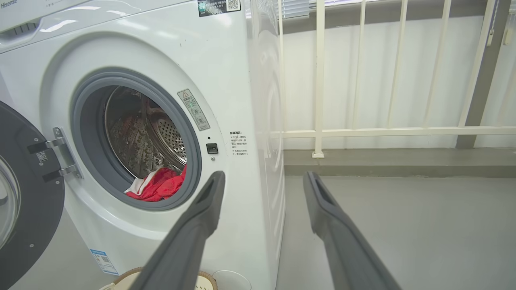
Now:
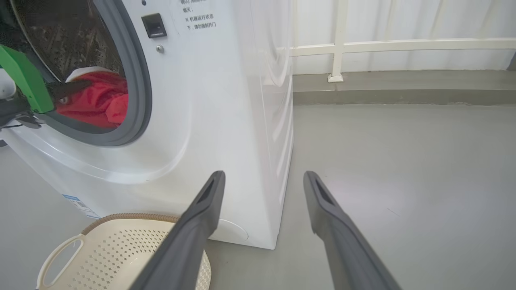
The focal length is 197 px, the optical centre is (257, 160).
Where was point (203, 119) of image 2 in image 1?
[232, 196]
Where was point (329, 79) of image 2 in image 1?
[313, 155]
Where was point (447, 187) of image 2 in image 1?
[411, 246]
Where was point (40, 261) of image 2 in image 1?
out of view
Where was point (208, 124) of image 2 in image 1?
[234, 199]
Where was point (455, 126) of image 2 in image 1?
[416, 195]
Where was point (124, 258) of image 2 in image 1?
out of view
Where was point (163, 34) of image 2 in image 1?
[216, 152]
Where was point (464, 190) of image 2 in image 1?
[425, 249]
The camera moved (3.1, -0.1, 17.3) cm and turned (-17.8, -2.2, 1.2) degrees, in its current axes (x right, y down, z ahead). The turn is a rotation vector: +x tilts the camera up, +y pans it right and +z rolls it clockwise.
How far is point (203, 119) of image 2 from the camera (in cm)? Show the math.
In image 1: (232, 196)
Lens distortion: small
With the camera's turn undone = (232, 196) rotated by (17.8, 2.2, -1.2) degrees = (240, 135)
Disparity in x = 240 - 203 = 37 px
Pixels from centre = 240 - 257 = -17 px
Depth = (focal length * move right - pixels from centre * move ahead) / disparity = (197 * 3.1 - (-17) * 17.3) / 37 = (610.7 - (-294.1)) / 37 = 904.8 / 37 = 24.5 cm
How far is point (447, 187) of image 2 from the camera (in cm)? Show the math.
In image 1: (411, 246)
Lens distortion: too large to triangulate
Estimated depth ≈ 55.7 cm
